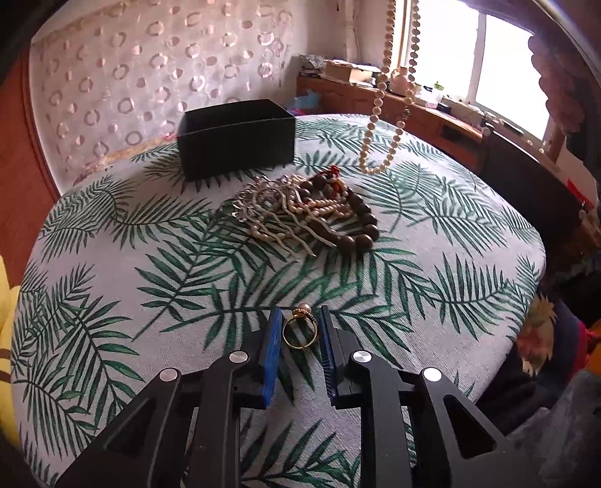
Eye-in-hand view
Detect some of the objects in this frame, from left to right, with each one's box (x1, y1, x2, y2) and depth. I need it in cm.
- black box: [177, 99, 296, 181]; 20.5 cm
- wooden cabinet: [297, 76, 482, 170]; 95.0 cm
- brown wooden bead bracelet: [299, 166, 380, 255]; 20.8 cm
- cardboard box: [324, 60, 380, 83]; 134.5 cm

